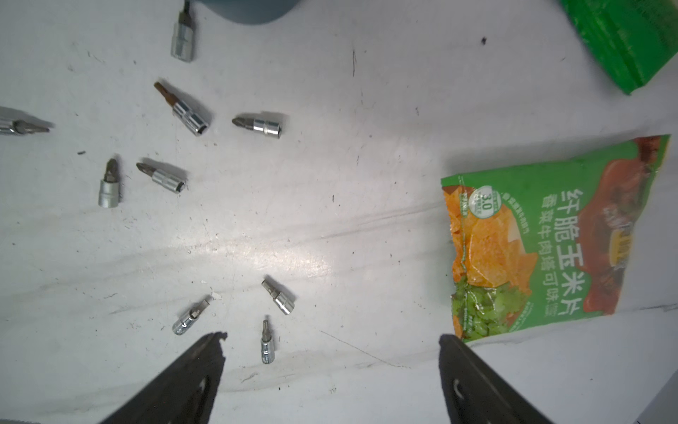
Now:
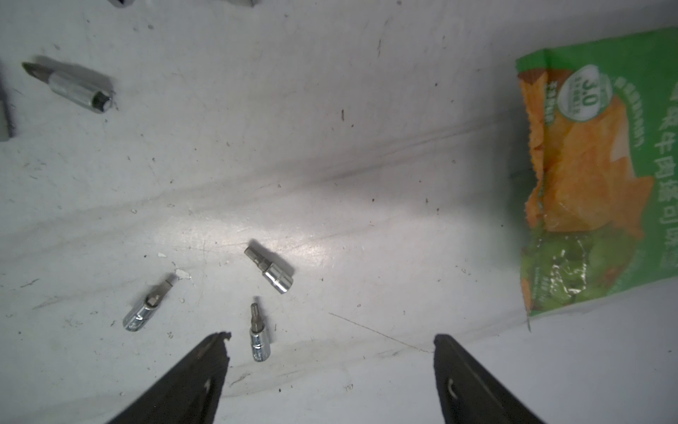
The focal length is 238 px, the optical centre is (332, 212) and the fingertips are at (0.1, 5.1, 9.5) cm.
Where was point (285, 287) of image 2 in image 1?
[288, 310]
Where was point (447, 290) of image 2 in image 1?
[408, 319]
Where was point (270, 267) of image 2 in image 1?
[278, 295]
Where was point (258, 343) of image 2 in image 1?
[266, 349]
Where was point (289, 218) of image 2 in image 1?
[294, 262]
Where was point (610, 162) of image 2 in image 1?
[507, 242]
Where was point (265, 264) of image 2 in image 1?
[275, 293]
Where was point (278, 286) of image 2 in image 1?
[283, 309]
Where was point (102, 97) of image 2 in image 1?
[181, 184]
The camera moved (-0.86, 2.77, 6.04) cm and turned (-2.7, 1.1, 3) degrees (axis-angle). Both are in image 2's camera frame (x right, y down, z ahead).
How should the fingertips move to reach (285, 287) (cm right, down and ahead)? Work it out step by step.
Match in image 1: (288, 310)
Lens distortion: small, but non-square pixels can throw off triangulation
Estimated depth ≈ 14.2 cm
Right of the camera ≈ -2.8 cm
Down from the camera ≈ 4.2 cm
Offset = (right, down, depth) - fingertips = (-2.8, 4.2, 14.2) - (0.1, 5.1, 9.5) = (-2.9, -0.9, 4.7) cm
If I closed now, would that point be between the fingertips? no
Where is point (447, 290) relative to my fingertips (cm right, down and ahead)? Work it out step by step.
Match in image 1: (408, 319)
Lens distortion: small
Corrected for the turn = (408, 319) rotated by (2.7, -1.1, -3) degrees = (407, 301)
Shift in x = 407 - 447 = -40 px
Pixels from centre = 407 - 332 = 75 px
Depth = (focal length × move right - pixels from centre × move ahead) / shift = (238 × (-0.86) - 75 × 6.04) / (-40) = (-204.68 - 453) / (-40) = -657.68 / (-40) = 16.4 cm
Right of the camera ≈ 8.0 cm
Down from the camera ≈ 5.1 cm
Offset = (right, down, depth) - fingertips = (8.0, 5.1, 16.4) - (0.1, 5.1, 9.5) = (7.9, 0.0, 6.9) cm
If I closed now, would that point be between the fingertips? no
